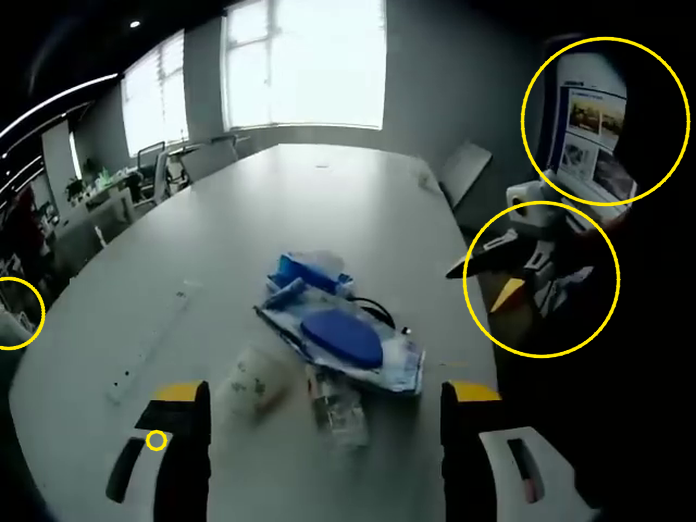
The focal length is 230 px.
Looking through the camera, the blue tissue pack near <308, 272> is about 417 mm away.
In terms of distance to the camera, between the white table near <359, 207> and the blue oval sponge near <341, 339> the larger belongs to the white table.
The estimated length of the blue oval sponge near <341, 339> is 109 mm.
